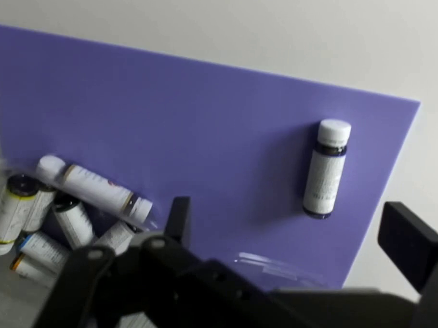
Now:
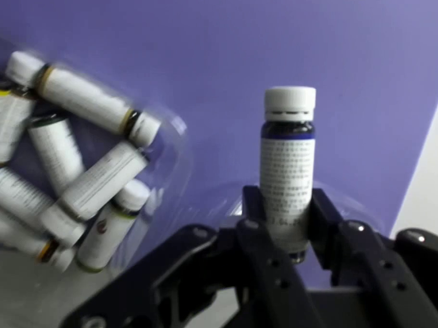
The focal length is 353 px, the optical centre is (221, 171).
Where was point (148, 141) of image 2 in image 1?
[141, 222]
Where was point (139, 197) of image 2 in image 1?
hidden
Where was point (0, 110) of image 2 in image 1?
[31, 205]
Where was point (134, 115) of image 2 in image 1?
[130, 204]
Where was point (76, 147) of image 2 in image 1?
[88, 221]
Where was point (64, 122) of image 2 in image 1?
[78, 206]
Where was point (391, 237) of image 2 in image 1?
[342, 290]
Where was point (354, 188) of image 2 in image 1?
[309, 255]
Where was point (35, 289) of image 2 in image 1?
hidden
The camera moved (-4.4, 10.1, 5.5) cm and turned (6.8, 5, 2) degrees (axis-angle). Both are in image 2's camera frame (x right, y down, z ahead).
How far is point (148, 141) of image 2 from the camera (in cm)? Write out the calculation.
Same point in image 1: (141, 222)
Lens distortion: small
Corrected for the turn = (141, 222) rotated by (-6.8, -5, -2) degrees = (108, 271)
Disparity in y = 271 - 141 = 130 px
Pixels from centre = 271 - 171 = 100 px
Depth = (focal length * move down - pixels from centre * move ahead) / disparity = (353 * 10.1 - 100 * 5.5) / 130 = (3565.3 - 550) / 130 = 3015.3 / 130 = 23.2 cm
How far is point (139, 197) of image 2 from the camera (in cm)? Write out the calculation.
Same point in image 1: hidden, so can't triangulate
Estimated depth ≈ 24.7 cm
